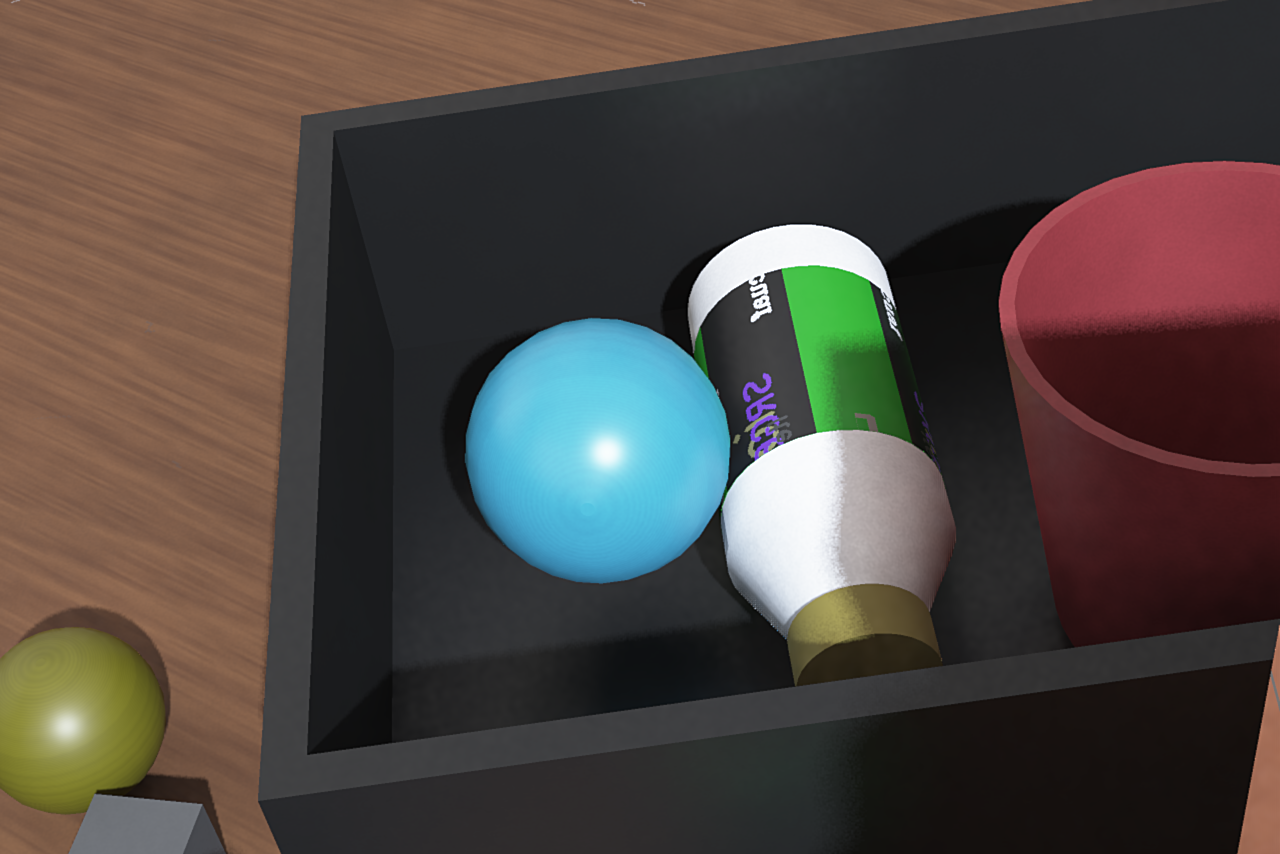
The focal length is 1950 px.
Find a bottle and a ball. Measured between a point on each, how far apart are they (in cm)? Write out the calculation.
Bottle: pixel (824, 452), depth ≈ 40.7 cm
Ball: pixel (597, 450), depth ≈ 39.2 cm
Difference across the image ≈ 4.7 cm
Depth difference = 40.7 - 39.2 = 1.5 cm
Total distance = √(difference across the image² + depth difference²) = √(4.7² + 1.5²) = 4.9 cm
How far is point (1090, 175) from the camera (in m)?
0.499
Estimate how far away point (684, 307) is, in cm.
51.8
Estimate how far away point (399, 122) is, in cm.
46.9
